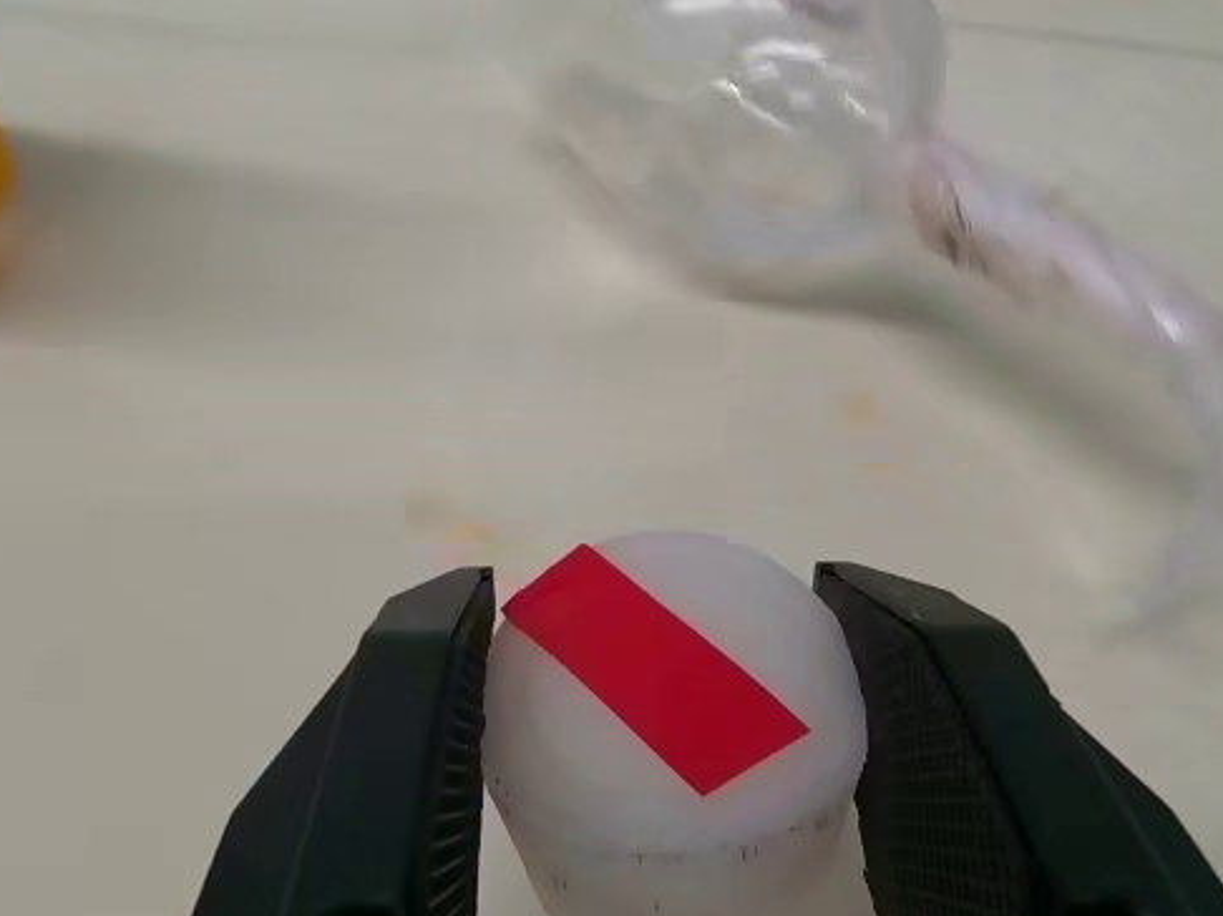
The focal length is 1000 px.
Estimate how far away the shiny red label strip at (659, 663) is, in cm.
8.8
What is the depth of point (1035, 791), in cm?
6.3
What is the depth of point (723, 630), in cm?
8.6
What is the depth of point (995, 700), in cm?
6.9
